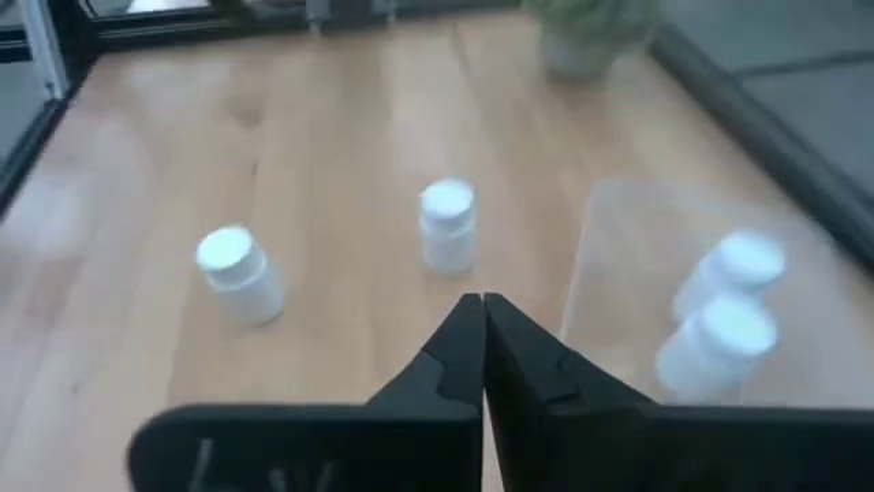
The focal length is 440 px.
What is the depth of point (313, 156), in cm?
44.8
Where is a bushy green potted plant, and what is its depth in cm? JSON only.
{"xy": [593, 28], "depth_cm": 44.3}
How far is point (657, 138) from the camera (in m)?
0.45
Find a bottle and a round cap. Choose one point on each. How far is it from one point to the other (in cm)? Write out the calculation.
Bottle: at (243, 282), depth ≈ 29.3 cm
Round cap: at (447, 197), depth ≈ 31.1 cm
Offset in the image plane ≈ 14.7 cm
Depth offset = 31.1 - 29.3 = 1.8 cm
Distance = √(offset in the image plane² + depth offset²) = √(14.7² + 1.8²) = 14.8 cm
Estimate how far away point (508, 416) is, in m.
0.08
